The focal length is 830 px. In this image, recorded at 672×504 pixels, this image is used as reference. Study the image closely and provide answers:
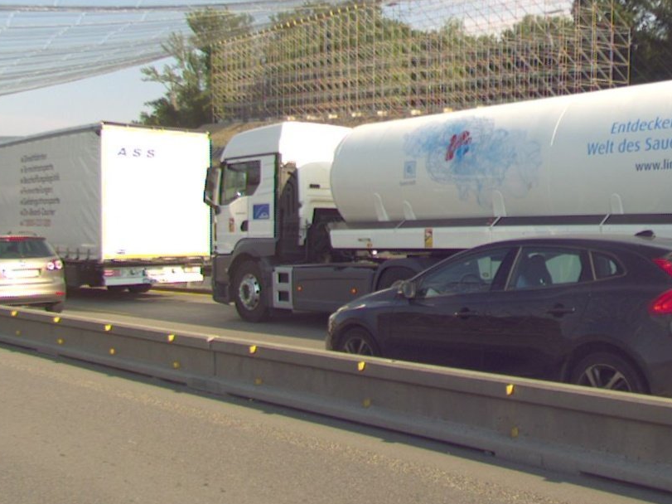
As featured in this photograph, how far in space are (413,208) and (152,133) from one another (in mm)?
10243

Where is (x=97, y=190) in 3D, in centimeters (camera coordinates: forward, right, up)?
(1952, -510, 134)

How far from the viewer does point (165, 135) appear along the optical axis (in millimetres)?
20434

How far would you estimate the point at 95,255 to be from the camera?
19.6 metres

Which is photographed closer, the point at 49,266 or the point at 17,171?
the point at 49,266

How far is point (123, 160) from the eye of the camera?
19748 mm

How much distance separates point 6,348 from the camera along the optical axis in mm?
12381

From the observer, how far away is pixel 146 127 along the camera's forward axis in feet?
65.5

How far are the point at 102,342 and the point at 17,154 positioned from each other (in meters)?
14.9

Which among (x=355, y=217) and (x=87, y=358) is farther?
(x=355, y=217)

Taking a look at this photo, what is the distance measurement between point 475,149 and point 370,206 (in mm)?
2386

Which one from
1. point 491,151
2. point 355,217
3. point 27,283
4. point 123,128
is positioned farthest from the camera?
point 123,128

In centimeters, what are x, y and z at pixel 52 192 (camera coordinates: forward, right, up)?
(2167, -668, 142)

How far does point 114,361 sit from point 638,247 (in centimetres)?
636

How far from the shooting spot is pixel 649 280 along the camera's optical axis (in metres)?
5.37

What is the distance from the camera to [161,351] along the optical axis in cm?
905

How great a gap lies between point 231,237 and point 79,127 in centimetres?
691

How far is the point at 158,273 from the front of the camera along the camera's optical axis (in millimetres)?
20506

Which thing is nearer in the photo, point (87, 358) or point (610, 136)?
point (610, 136)

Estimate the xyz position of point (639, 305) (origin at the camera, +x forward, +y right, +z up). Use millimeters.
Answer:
(5200, 1994, -349)

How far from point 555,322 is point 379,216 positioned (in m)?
6.81

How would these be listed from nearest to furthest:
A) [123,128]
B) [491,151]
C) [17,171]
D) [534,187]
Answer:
[534,187]
[491,151]
[123,128]
[17,171]

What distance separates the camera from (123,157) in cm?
1974
